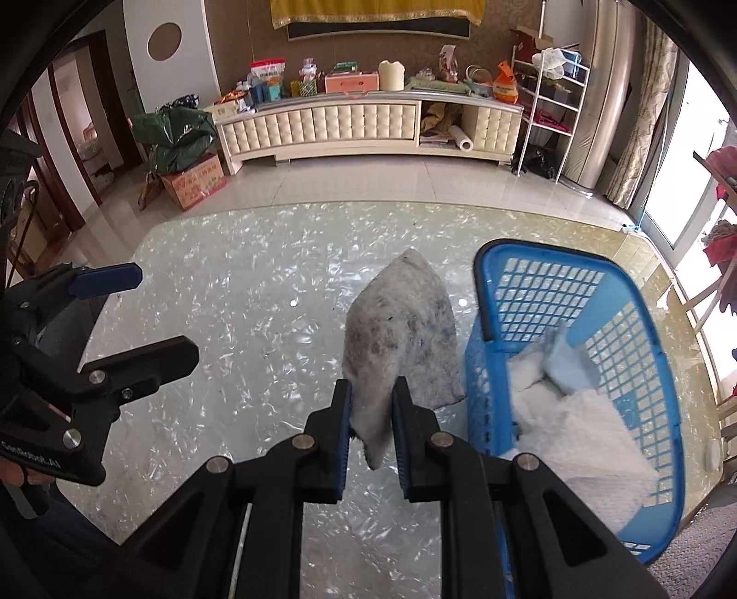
What's the distance from my viewpoint to the point at (313, 211) in m? Just the number. -> 0.447
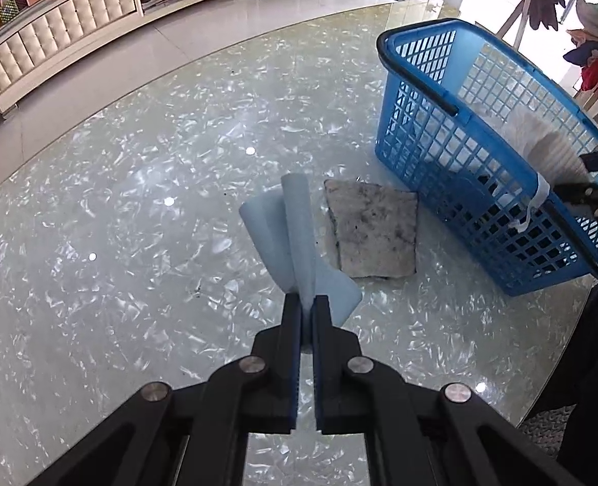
What's the distance from my viewpoint to the point at (423, 9) in m? Just the number. -> 0.503
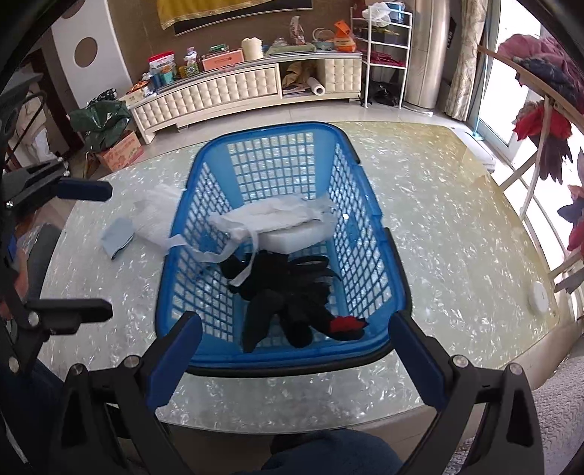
What's the distance from my viewpoint to the point at (384, 99) in m? Just the number. -> 1.430
